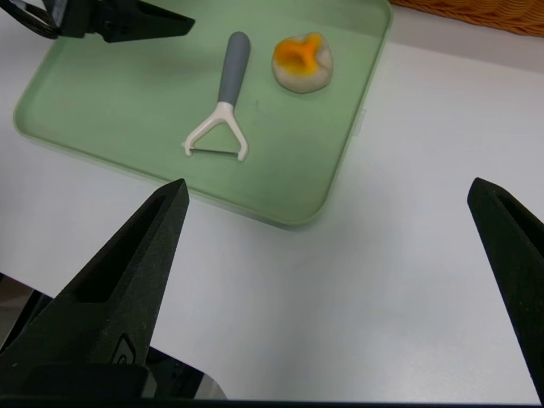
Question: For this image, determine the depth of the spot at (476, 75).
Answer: 0.348 metres

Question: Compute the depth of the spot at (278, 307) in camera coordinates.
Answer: 0.325 metres

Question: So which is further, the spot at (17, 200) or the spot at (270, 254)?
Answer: the spot at (17, 200)

